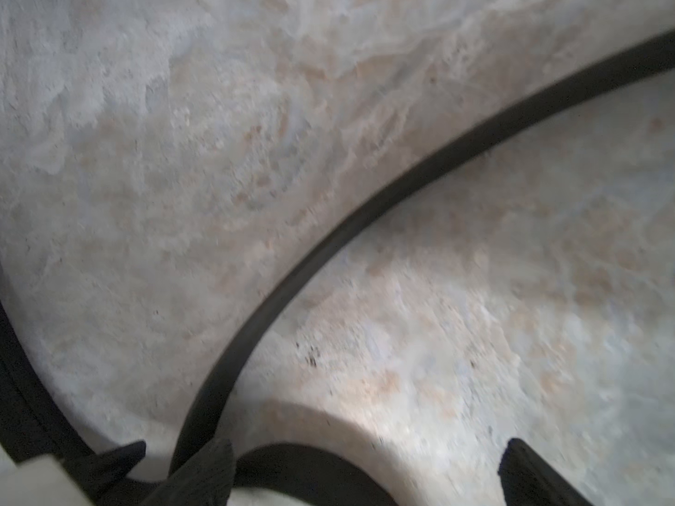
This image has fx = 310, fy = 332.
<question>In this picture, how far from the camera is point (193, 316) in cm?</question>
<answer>~22.2 centimetres</answer>
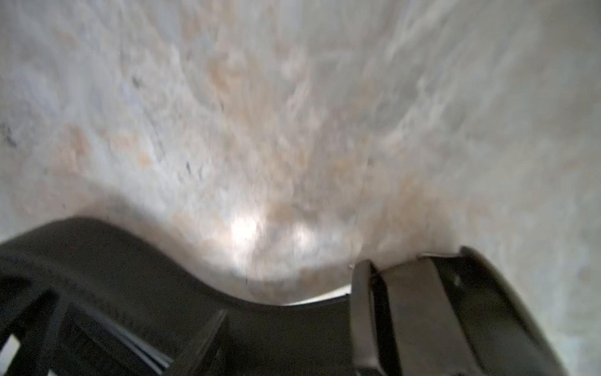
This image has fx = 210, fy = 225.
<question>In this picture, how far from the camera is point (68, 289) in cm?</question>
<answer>~9.9 centimetres</answer>
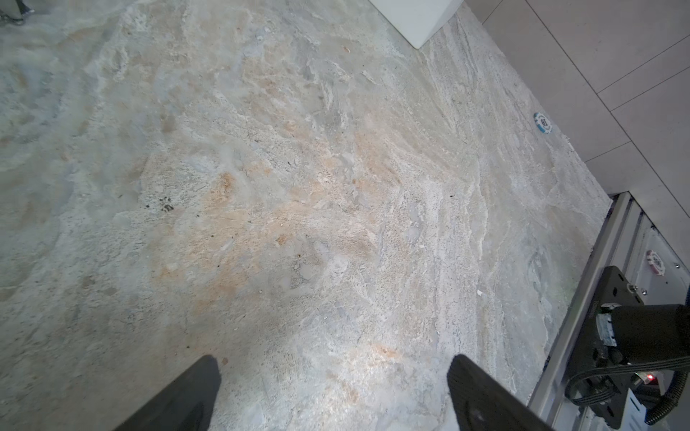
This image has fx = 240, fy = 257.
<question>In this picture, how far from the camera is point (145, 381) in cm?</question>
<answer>~13.8 centimetres</answer>
